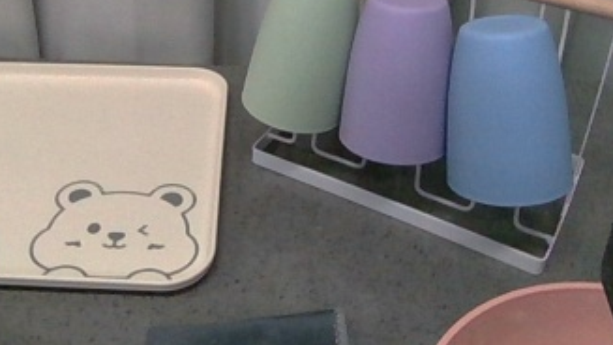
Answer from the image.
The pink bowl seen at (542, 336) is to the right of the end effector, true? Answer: Yep.
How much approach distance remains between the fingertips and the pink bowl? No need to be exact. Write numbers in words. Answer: Eighteen centimetres.
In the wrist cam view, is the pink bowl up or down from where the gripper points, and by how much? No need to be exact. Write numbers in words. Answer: Down by twenty-three centimetres.
